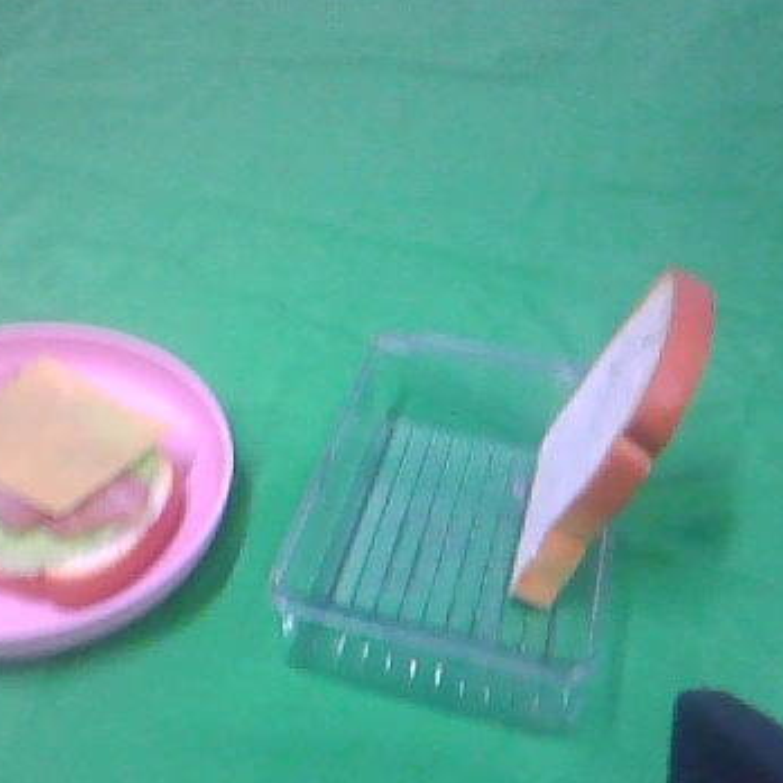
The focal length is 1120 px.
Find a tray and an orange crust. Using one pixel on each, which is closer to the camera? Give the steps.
Tray: at (395, 555), depth ≈ 53.2 cm
Orange crust: at (627, 465), depth ≈ 44.7 cm
Comparison: 44.7 < 53.2
Closer: orange crust
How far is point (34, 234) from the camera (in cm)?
74.1
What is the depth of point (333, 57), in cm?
96.4
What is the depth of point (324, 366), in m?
0.642
